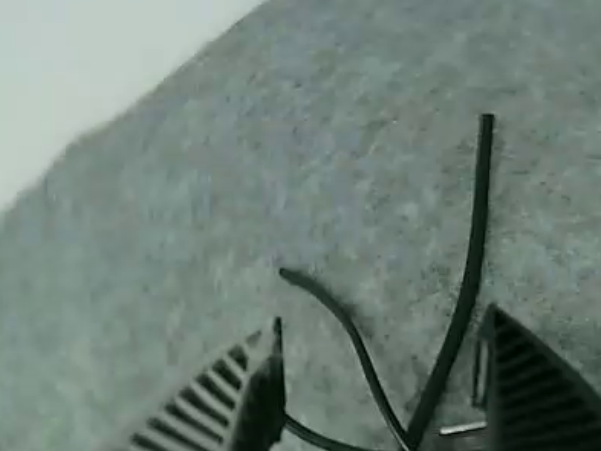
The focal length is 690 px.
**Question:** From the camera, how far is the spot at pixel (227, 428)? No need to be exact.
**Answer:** Roughly 10 centimetres.

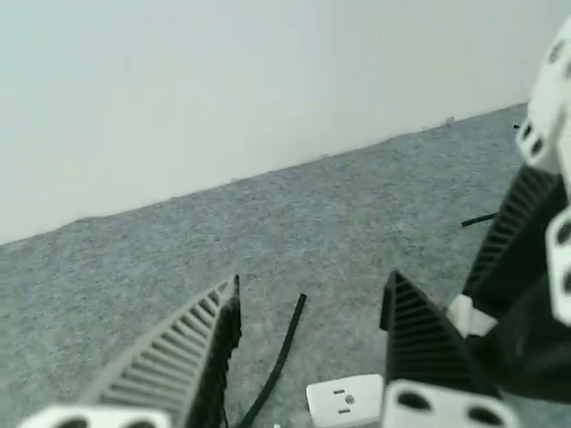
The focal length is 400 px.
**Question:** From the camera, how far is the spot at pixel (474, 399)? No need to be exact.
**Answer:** Roughly 7 centimetres.

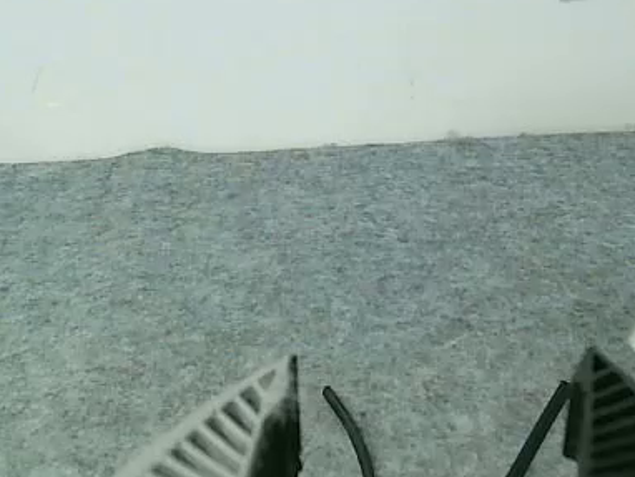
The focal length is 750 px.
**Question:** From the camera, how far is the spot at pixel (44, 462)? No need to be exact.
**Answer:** Roughly 29 centimetres.

